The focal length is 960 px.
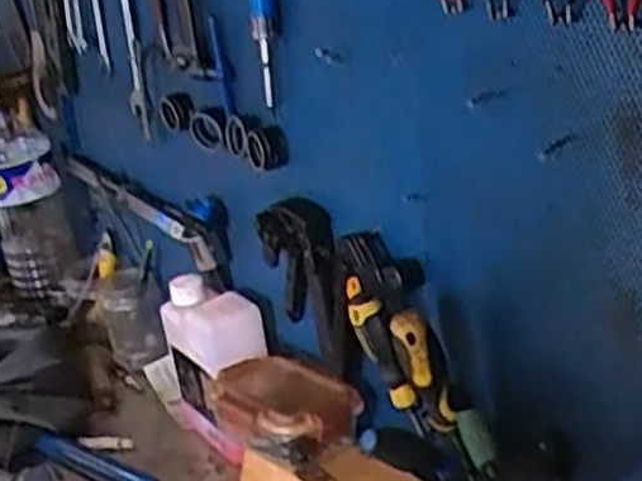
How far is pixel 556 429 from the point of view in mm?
713

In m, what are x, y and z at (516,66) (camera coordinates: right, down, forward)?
(0.130, -0.116, 0.640)

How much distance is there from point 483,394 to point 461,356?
0.035m

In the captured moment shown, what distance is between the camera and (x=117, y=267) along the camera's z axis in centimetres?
124.7

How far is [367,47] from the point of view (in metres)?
0.751

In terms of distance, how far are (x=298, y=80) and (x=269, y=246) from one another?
15.5cm

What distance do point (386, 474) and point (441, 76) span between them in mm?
351

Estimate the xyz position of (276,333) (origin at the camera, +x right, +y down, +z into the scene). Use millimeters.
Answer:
(-45, 95, 973)

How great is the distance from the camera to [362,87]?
0.790 metres

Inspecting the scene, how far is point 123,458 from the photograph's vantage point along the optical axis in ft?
3.492

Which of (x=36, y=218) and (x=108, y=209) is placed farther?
(x=36, y=218)

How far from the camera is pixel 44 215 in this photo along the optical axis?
1.319 metres

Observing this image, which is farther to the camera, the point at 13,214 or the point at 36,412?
the point at 13,214

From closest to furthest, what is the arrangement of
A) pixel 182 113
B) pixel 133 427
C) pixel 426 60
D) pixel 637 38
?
pixel 637 38 < pixel 426 60 < pixel 182 113 < pixel 133 427

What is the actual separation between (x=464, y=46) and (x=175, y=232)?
47.5 cm

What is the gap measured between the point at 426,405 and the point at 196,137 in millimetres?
357

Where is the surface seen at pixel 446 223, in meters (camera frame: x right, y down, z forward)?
(0.100, -0.014, 0.763)

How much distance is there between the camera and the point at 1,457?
1.006m

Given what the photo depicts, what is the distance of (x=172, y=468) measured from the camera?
40.08 inches

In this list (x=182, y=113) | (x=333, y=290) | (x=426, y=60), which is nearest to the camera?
(x=426, y=60)

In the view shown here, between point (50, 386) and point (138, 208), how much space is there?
229 mm

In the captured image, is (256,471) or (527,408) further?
(256,471)

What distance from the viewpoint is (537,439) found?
0.727 metres
